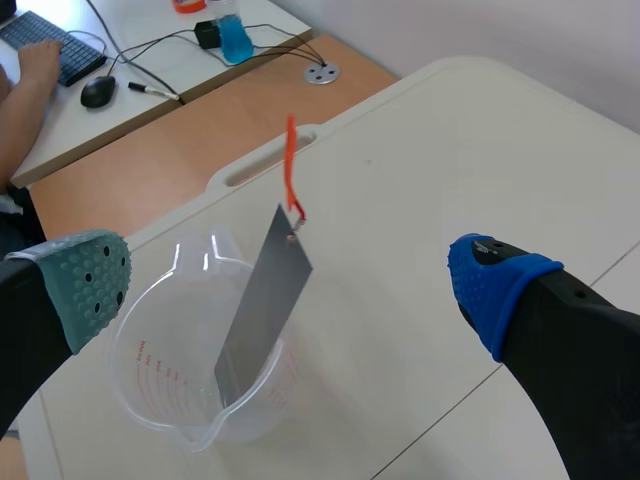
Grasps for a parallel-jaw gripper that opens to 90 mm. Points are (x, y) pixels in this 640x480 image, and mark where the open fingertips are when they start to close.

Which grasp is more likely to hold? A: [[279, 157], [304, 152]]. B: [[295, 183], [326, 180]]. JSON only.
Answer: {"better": "A", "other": "finger_hits_object"}

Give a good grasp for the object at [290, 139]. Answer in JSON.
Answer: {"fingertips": [[276, 165], [306, 162]]}

